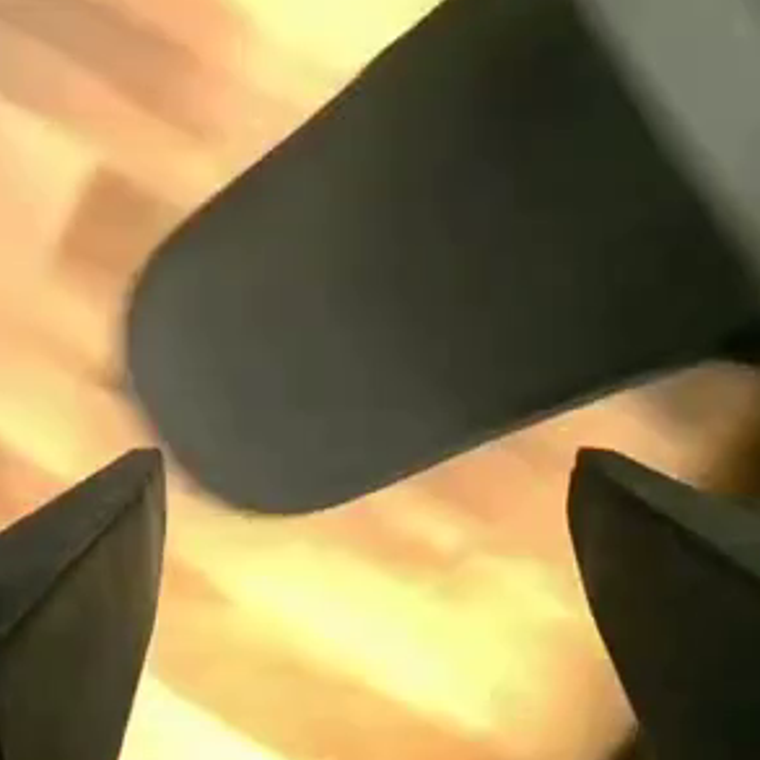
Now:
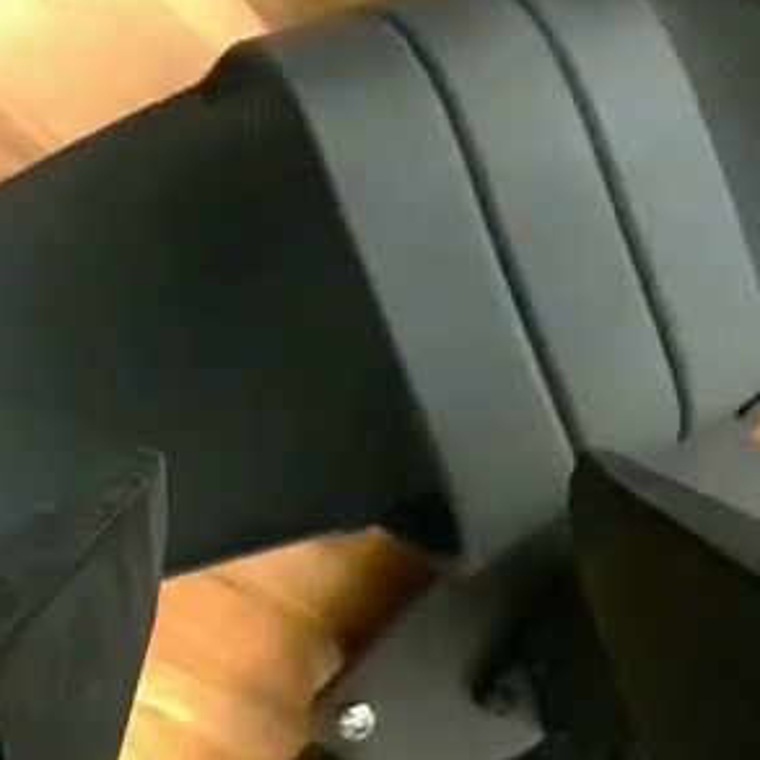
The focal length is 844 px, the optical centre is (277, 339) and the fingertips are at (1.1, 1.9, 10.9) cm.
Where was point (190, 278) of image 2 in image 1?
[504, 160]
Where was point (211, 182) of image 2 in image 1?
[509, 68]
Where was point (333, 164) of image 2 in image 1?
out of view
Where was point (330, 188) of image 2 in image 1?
[601, 21]
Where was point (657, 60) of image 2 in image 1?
out of view
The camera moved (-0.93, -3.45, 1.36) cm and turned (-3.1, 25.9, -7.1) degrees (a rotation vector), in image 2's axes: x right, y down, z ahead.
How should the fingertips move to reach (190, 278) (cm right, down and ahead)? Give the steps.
In image 1: (504, 160)
Lens distortion: small
Without the rotation = (504, 160) rotated by (3.1, -25.9, 7.1) degrees = (140, 121)
Disparity in y = 121 − 278 = -157 px
Pixels from centre = 121 − 339 = -218 px
Depth = (focal length × move down − pixels from centre × move ahead) ÷ disparity = (844 × (-3.45) − (-218) × 1.36) ÷ (-157) = (-2911.8 − (-296.48)) ÷ (-157) = -2615.32 ÷ (-157) = 16.7 cm
Right of the camera = (x − centre x) × depth ÷ focal length = (190 − 277) × 16.7 ÷ 844 = -1.7 cm
Down from the camera = (y − centre y) × depth ÷ focal length = (278 − 339) × 16.7 ÷ 844 = -1.2 cm
Offset = (right, down, depth) − fingertips = (-1.7, -1.2, 16.7) − (1.1, 1.9, 10.9) = (-2.8, -3.1, 5.8) cm
Between the fingers? no
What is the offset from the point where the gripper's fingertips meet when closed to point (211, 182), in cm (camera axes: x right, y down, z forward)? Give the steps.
In image 1: (509, 68)
Lens distortion: small
Without the rotation = (509, 68) rotated by (3.1, -25.9, 7.1) degrees = (156, 32)
Disparity in y = 32 − 182 = -150 px
Pixels from centre = 32 − 339 = -307 px
Depth = (focal length × move down − pixels from centre × move ahead) ÷ disparity = (844 × (-3.45) − (-307) × 1.36) ÷ (-150) = (-2911.8 − (-417.52)) ÷ (-150) = -2494.28 ÷ (-150) = 16.6 cm
Right of the camera = (x − centre x) × depth ÷ focal length = (211 − 277) × 16.6 ÷ 844 = -1.3 cm
Down from the camera = (y − centre y) × depth ÷ focal length = (182 − 339) × 16.6 ÷ 844 = -3.1 cm
Offset = (right, down, depth) − fingertips = (-1.3, -3.1, 16.6) − (1.1, 1.9, 10.9) = (-2.4, -5.0, 5.7) cm
Between the fingers? no
